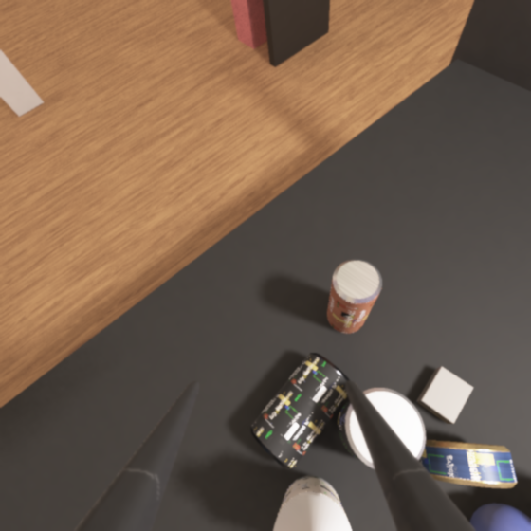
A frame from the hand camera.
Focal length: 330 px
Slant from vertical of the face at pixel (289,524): 30°
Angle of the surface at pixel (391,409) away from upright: 90°
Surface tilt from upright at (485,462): 86°
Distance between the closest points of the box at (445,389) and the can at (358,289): 105mm
